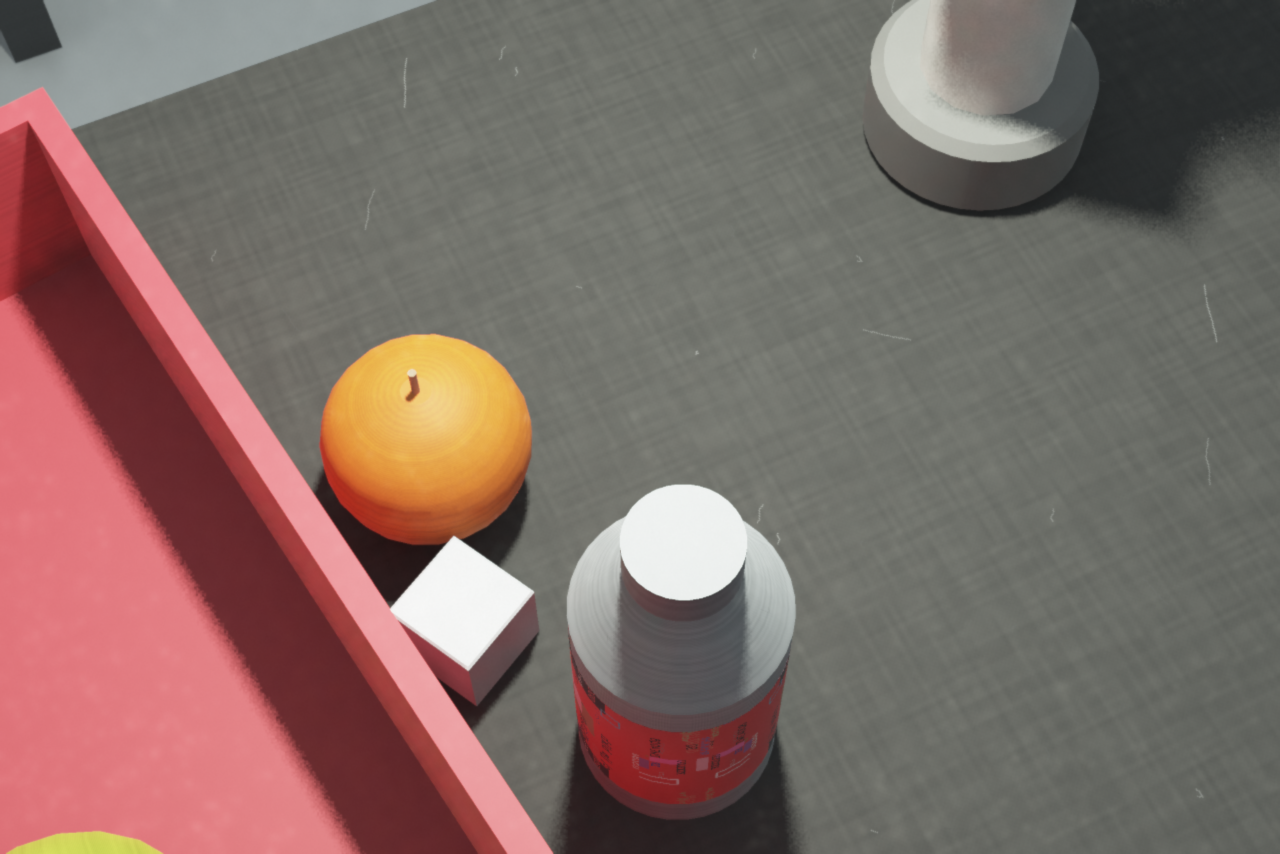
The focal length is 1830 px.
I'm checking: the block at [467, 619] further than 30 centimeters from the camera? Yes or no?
yes
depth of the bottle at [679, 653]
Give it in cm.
44.2
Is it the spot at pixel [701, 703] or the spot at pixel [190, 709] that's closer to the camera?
spot at pixel [701, 703]
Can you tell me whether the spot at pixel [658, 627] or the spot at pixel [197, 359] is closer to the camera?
spot at pixel [658, 627]
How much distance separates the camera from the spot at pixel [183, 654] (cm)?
54.9
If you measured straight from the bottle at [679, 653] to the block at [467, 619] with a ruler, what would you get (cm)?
10.2
